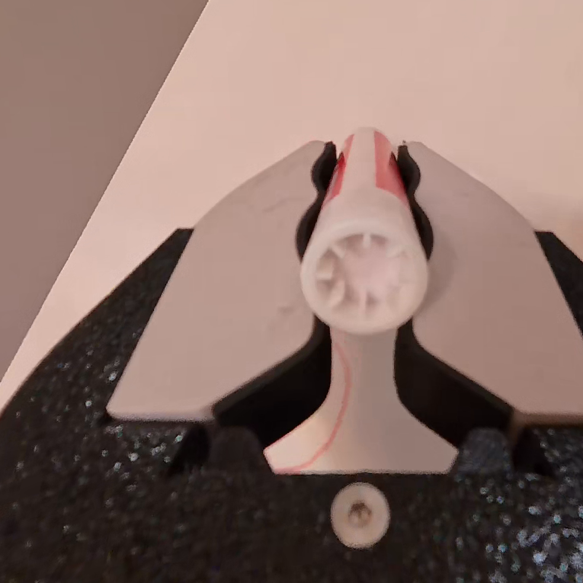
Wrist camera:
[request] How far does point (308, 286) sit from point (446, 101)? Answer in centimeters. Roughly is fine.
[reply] 13 cm
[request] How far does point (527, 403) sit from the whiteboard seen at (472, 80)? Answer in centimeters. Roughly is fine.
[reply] 14 cm
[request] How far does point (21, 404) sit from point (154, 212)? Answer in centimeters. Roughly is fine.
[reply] 13 cm
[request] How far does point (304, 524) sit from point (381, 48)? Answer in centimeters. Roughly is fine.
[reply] 17 cm
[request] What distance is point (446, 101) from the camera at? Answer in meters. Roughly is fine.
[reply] 0.17 m
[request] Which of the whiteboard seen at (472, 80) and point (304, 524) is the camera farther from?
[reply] the whiteboard seen at (472, 80)
